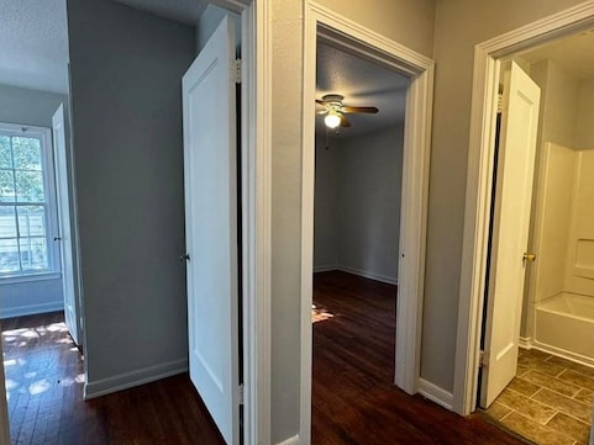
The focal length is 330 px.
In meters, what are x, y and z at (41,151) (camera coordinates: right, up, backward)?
(-2.85, 0.79, -3.83)

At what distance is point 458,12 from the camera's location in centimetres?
189

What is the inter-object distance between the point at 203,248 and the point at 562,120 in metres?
3.26

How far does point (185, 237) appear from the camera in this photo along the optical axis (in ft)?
7.63

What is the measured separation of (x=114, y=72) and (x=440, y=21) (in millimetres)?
1986

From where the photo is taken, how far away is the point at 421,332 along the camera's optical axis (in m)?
2.10

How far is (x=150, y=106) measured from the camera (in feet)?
7.33

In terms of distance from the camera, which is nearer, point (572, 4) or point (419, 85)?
point (572, 4)

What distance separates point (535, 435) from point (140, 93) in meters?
3.07

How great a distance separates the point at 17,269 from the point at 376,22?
4.32m

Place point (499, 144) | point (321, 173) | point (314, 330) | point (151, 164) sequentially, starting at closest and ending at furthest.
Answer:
point (499, 144) → point (151, 164) → point (314, 330) → point (321, 173)

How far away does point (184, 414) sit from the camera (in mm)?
1905

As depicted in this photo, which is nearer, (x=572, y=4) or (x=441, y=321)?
(x=572, y=4)

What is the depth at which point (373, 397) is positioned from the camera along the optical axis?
2076mm

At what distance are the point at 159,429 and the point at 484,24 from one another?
2788mm

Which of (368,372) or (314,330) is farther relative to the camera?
(314,330)

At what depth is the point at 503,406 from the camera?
1966 mm

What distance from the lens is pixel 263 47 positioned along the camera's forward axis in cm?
136

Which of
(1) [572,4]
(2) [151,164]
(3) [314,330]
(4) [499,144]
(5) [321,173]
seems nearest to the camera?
(1) [572,4]

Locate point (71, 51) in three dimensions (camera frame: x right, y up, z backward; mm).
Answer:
(-1295, 980, -1992)

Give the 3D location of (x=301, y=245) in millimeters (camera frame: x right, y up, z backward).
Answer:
(25, -113, -1542)

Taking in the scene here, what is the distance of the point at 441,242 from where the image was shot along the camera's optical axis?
1987 mm

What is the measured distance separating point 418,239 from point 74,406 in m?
2.33
